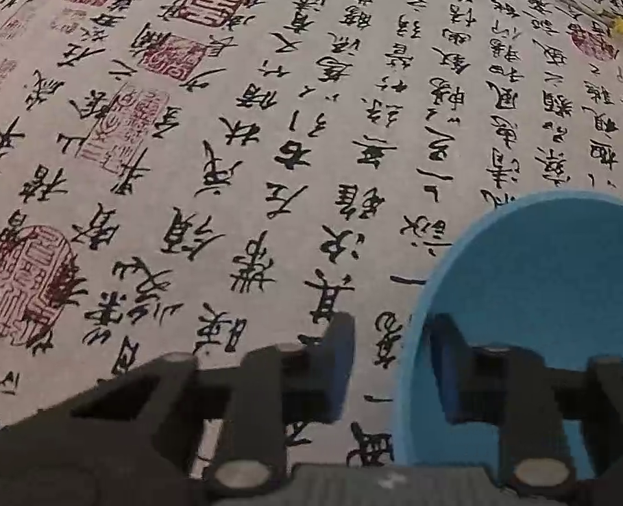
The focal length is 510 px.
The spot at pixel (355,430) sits 19 centimeters from the camera.
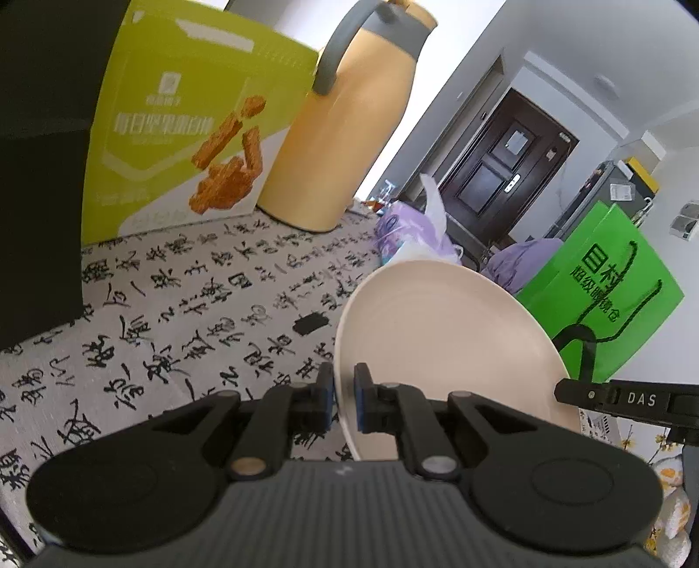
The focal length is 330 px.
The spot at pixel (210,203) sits 30 centimeters from the camera.
